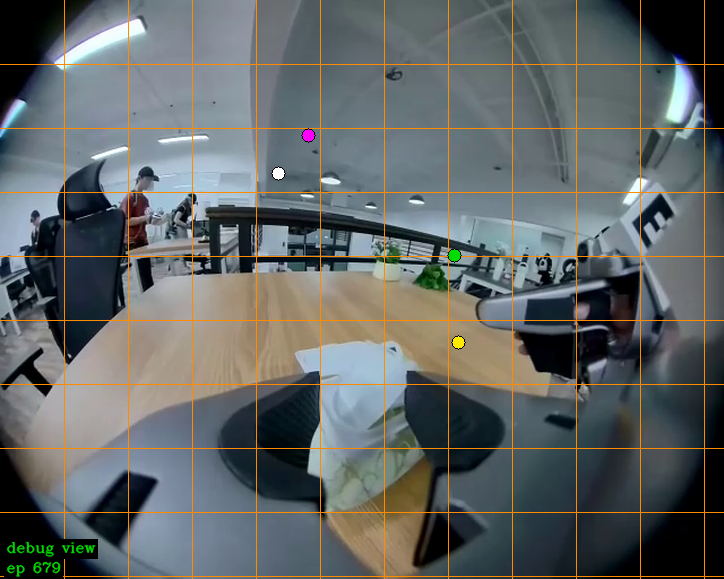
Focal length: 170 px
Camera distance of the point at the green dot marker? 4.63 m
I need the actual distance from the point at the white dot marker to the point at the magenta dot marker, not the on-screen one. 2.20 m
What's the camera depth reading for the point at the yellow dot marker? 0.33 m
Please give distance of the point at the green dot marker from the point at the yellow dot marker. 5.10 m
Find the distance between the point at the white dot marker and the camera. 4.67 m
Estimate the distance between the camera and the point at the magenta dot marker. 3.06 m
